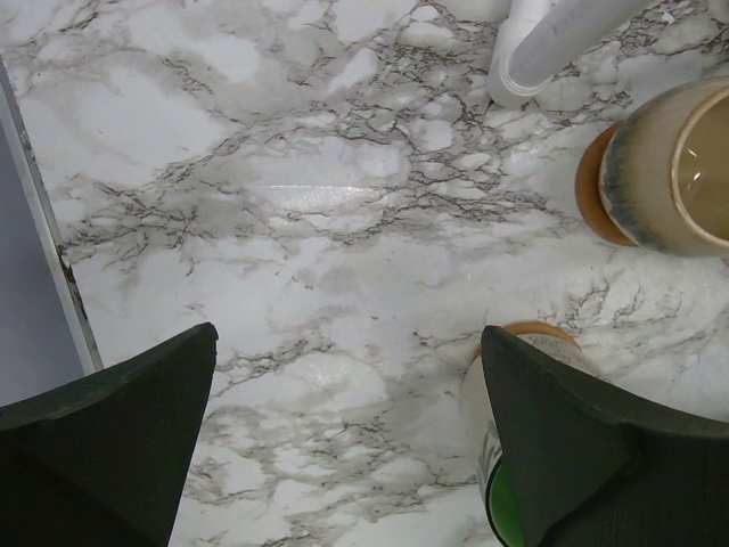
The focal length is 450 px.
**From where this photo was taken, how far away is the spot at 399,66, in millimetres?**
310 millimeters

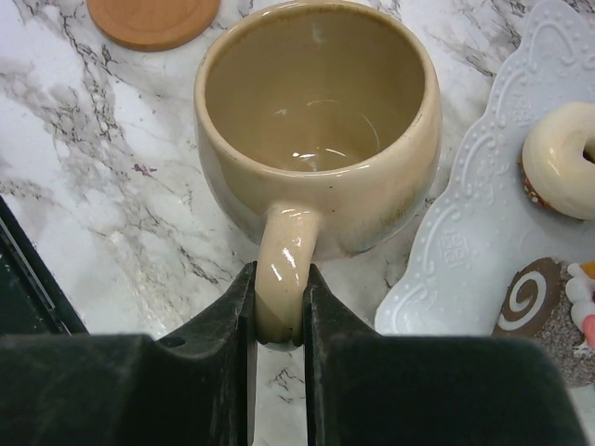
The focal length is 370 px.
**From where this photo was taken, how far away is the spot at 262,111, in millimetres?**
167 millimeters

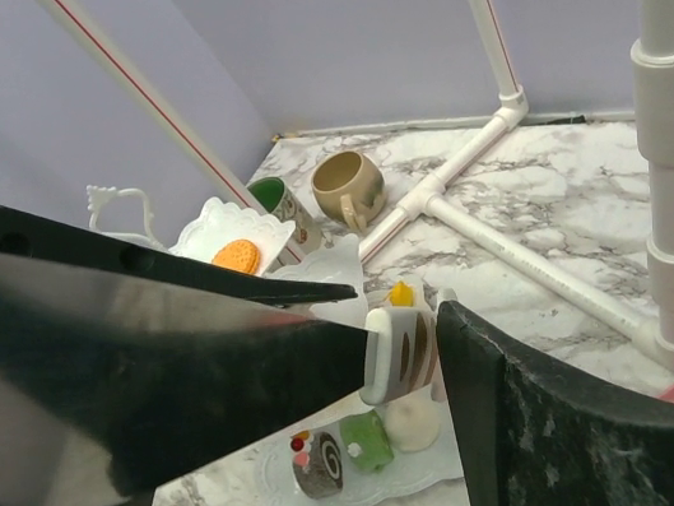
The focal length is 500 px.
**From where this photo was taken, how far away is the spot at 537,291, in millimetres?**
548 millimeters

